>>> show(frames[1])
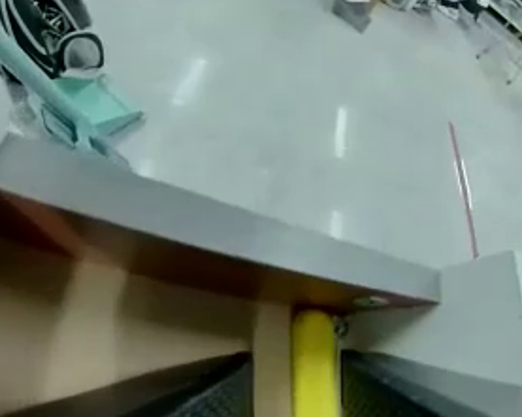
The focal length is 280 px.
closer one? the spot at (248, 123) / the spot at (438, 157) the spot at (248, 123)
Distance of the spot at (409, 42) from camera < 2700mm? yes
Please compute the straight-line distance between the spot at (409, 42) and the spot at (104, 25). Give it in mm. 1647mm
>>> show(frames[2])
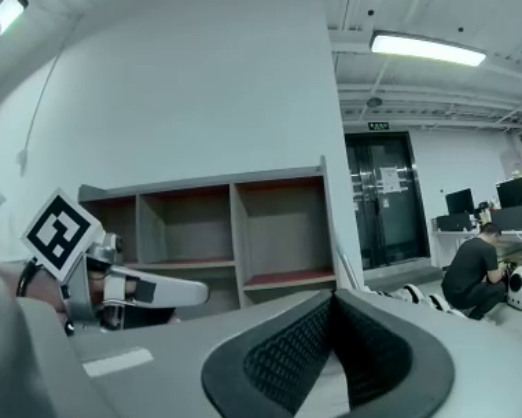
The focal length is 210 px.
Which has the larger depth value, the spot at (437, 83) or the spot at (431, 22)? the spot at (437, 83)
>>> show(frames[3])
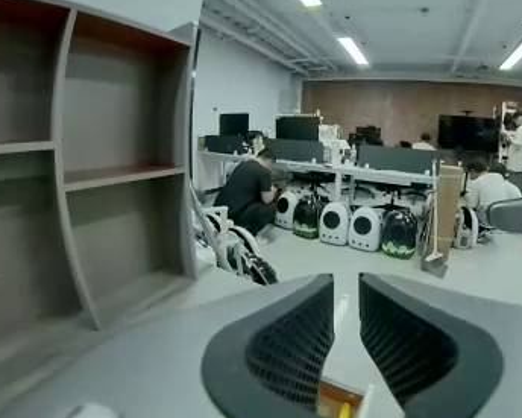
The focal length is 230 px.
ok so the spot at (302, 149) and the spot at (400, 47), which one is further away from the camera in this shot the spot at (400, 47)
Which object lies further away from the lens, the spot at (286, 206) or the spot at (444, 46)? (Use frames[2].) the spot at (444, 46)
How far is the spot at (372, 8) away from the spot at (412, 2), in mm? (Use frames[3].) 565mm
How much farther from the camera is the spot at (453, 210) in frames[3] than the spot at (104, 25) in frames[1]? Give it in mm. 552mm
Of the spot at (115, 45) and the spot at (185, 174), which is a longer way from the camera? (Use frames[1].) the spot at (115, 45)
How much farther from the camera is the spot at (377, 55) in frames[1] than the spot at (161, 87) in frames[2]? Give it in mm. 440mm
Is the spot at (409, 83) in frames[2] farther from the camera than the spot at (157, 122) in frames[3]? yes
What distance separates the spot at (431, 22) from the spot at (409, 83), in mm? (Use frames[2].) 1004mm
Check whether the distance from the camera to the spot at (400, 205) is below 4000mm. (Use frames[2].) yes
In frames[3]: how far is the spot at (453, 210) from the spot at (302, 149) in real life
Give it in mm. 1701mm
